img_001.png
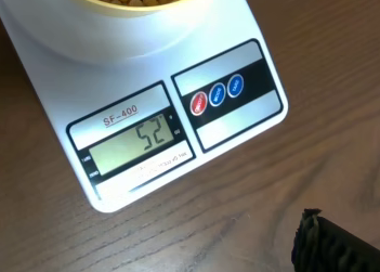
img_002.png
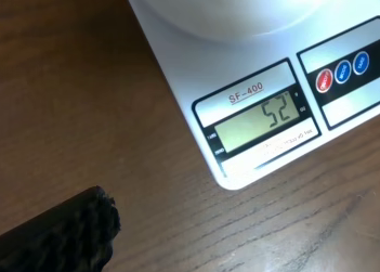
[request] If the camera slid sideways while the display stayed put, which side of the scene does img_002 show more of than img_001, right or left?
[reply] left
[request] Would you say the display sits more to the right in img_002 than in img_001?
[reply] yes
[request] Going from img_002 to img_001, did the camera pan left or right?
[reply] right
